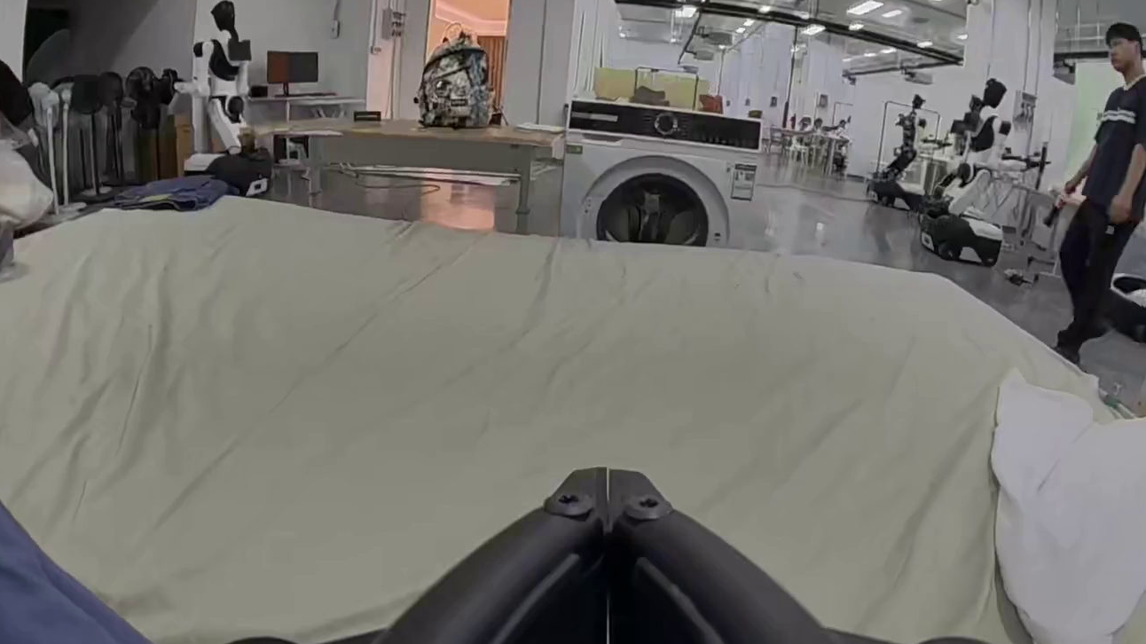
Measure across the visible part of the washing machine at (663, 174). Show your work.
Physical span ≈ 57.8 cm
Edges: (564, 167), (754, 182)
Span in the image = √((754 − 564)² + (182 − 167)²) = 191 px
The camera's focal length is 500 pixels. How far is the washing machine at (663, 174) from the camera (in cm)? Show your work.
Depth = focal length × physical span / span in the image = 500 × 57.8 / 191 = 151.3 cm
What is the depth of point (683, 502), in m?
0.35
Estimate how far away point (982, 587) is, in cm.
23.9
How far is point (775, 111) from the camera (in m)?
7.21
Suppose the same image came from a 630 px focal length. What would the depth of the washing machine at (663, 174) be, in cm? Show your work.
Depth = focal length × physical span / span in the image = 630 × 57.8 / 191 = 190.6 cm
